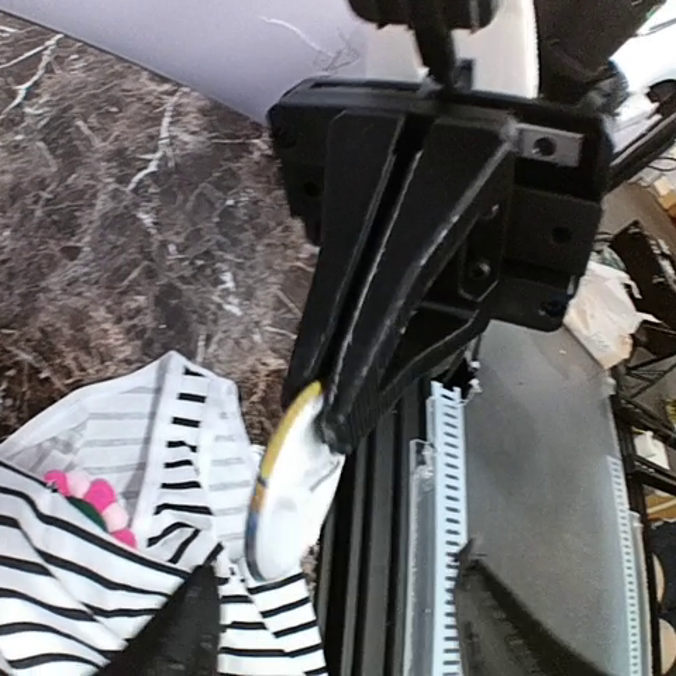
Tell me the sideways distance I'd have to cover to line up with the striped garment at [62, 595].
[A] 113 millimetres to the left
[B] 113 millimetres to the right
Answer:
A
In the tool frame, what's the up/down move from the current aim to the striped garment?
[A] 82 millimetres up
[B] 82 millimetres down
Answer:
B
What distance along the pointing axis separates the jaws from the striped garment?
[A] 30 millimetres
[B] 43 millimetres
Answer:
B
